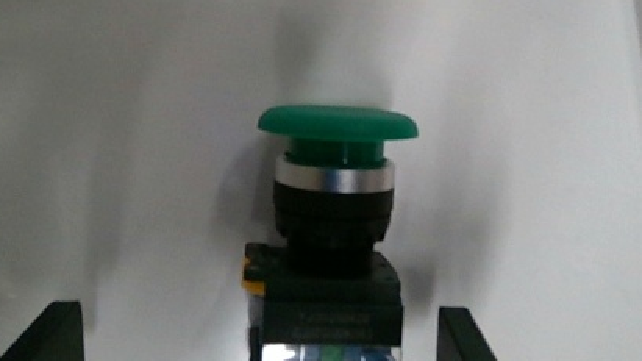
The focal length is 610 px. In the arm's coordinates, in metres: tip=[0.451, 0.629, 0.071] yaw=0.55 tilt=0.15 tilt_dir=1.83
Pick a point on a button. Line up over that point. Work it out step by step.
Button: at (333, 253)
Where the gripper would land: (265, 321)
Gap right in the picture ≈ 0.017 m
Gap up in the picture ≈ 0.024 m
Picture right, in the arm's axes = (cos(yaw), sin(yaw)) = (cos(0.55), sin(0.55)) = (0.853, 0.523)
Picture up, in the arm's axes = (-sin(yaw), cos(yaw)) = (-0.523, 0.853)
Move = gap right · picture right + gap up · picture up = 0.017 · (0.853, 0.523) + 0.024 · (-0.523, 0.853) = (0.002, 0.029) m
New position = tip + move = (0.451, 0.629) + (0.002, 0.029) = (0.453, 0.658) m
Distance to move = √(0.002² + 0.029²) = 0.029 m
Lined up before the move (within 0.02 m)? 0.029 ≥ 0.02, so no
